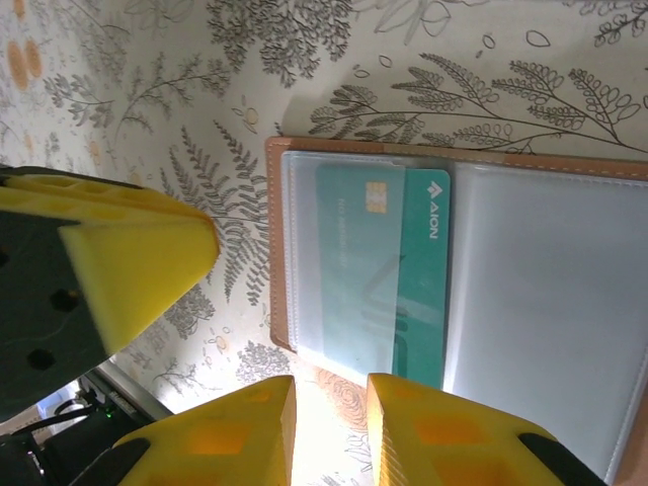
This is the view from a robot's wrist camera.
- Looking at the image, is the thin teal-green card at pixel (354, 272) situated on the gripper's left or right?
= right
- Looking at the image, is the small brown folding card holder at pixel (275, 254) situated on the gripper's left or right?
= left
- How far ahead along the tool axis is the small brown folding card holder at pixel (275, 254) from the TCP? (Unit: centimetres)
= 10.0
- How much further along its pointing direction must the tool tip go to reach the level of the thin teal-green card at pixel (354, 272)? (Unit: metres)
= 0.066
